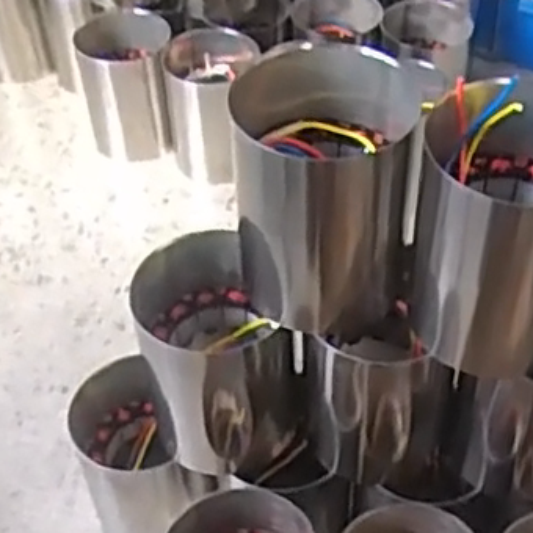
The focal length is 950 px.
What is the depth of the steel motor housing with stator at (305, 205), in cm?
66.6
